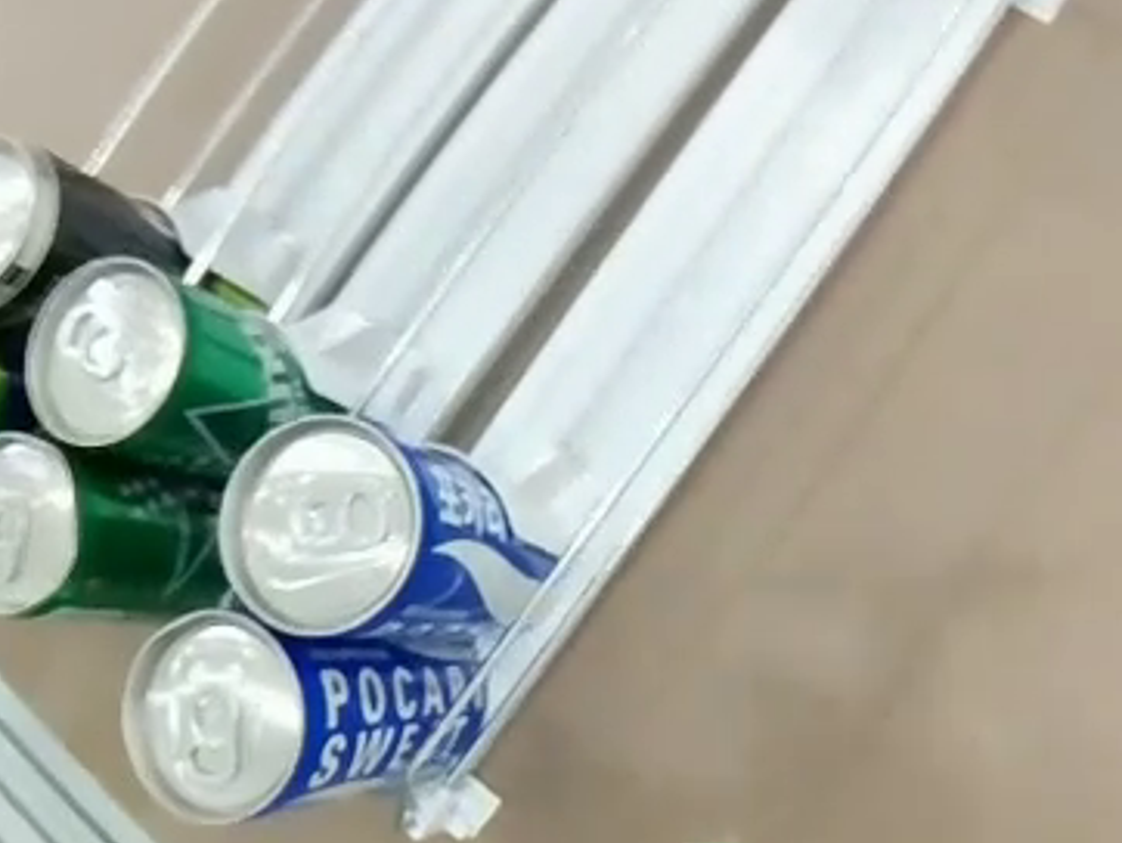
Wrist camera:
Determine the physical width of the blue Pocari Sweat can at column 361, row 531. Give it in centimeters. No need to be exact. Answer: 5 cm
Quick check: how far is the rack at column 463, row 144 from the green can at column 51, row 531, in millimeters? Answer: 216 mm
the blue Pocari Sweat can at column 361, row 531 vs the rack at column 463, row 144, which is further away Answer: the rack
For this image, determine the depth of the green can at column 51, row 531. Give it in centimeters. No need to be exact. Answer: 28 cm
